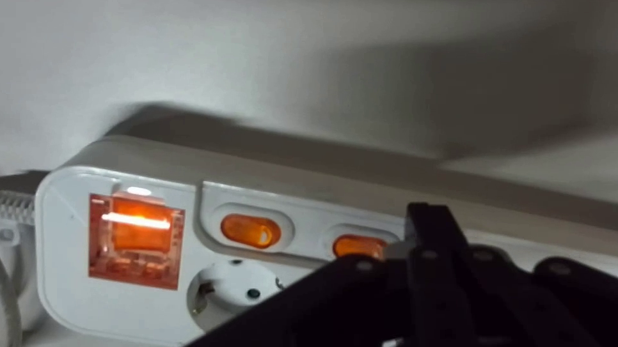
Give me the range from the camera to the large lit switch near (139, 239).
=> approximately 176mm
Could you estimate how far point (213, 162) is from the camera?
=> approximately 185mm
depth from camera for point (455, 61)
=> approximately 182mm
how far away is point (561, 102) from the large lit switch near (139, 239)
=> approximately 174mm
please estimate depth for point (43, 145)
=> approximately 204mm
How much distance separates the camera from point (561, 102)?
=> approximately 187mm
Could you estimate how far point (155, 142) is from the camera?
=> approximately 192mm
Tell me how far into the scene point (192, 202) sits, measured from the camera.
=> approximately 170mm
